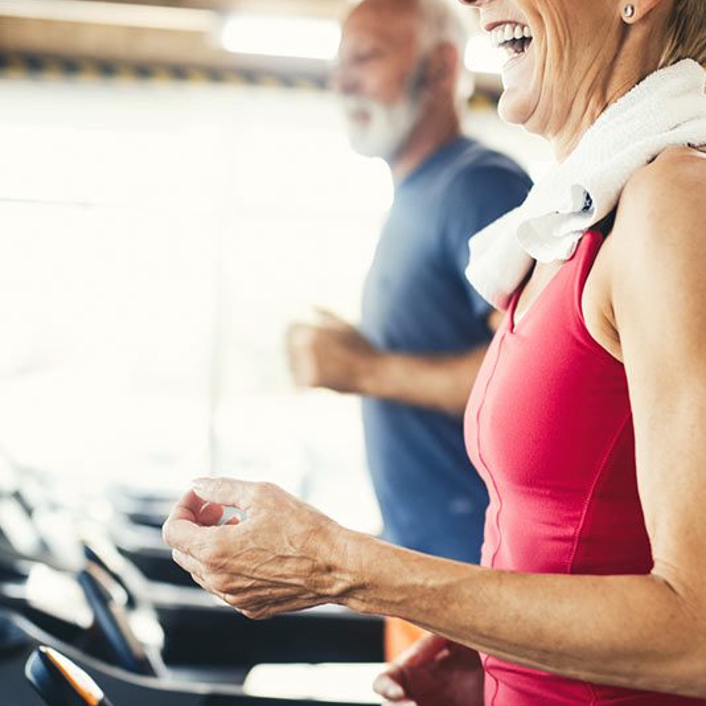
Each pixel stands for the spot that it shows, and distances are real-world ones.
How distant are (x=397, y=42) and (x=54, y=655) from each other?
158 centimetres

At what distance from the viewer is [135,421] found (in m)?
6.49

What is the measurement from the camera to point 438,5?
2.42m

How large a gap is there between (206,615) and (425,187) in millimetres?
1396

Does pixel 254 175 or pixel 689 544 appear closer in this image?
pixel 689 544

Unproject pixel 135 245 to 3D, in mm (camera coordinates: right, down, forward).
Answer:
(-1186, -585, 6346)

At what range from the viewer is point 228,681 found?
2.94m

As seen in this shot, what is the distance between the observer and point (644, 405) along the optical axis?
818mm

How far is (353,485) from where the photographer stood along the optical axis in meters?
6.69

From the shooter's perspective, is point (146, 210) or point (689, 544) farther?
point (146, 210)

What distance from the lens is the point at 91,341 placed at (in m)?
6.48

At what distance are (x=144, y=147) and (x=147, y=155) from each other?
0.04 metres

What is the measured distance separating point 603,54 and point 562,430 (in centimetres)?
35

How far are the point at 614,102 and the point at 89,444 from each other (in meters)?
5.78

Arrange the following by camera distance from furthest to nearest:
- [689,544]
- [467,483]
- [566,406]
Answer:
[467,483]
[566,406]
[689,544]

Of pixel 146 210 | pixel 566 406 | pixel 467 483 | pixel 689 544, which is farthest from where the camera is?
pixel 146 210

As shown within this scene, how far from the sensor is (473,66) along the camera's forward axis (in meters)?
5.94

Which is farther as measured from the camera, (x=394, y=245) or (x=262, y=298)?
(x=262, y=298)

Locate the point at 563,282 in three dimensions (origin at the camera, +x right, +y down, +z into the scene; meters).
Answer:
(0.17, -0.06, 0.94)

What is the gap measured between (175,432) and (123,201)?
1293 millimetres

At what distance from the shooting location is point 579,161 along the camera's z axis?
0.99 metres

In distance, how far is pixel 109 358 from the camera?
21.3 feet

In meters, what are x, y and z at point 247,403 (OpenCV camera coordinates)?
(-0.59, 0.28, 6.46)
